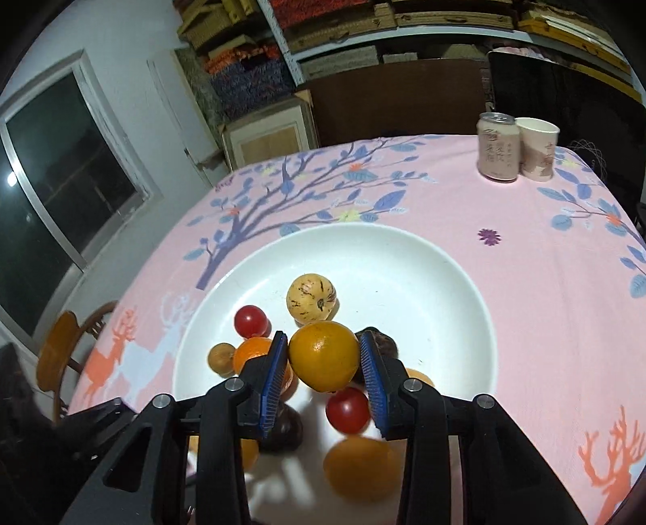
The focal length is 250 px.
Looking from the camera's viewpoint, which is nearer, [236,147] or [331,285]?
[331,285]

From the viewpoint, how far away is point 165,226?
117.9 centimetres

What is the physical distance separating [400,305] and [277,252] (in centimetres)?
13.4

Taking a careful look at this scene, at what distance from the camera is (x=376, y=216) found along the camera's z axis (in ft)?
0.964

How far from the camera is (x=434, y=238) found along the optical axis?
24.1 centimetres

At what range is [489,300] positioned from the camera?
177mm

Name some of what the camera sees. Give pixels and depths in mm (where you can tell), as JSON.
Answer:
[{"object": "plate", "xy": [424, 291], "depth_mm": 189}, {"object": "wooden chair", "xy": [68, 343]}, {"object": "orange", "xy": [324, 355], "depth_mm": 108}]

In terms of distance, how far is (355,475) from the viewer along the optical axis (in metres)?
0.099

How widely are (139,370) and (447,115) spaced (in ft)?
4.234

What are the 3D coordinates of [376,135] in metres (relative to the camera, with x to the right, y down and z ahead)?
(0.248, -0.676, 1.048)

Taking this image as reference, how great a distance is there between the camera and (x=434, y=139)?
1.275 ft

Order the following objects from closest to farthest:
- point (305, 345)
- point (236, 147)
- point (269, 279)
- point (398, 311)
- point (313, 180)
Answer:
point (305, 345), point (398, 311), point (269, 279), point (313, 180), point (236, 147)

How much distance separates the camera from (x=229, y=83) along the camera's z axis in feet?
3.673

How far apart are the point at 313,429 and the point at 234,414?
0.361 feet

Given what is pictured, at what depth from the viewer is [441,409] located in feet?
0.206

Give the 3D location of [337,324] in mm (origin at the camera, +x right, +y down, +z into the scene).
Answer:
(6, 24, 122)

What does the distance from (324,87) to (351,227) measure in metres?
1.122

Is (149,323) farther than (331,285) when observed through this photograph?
Yes
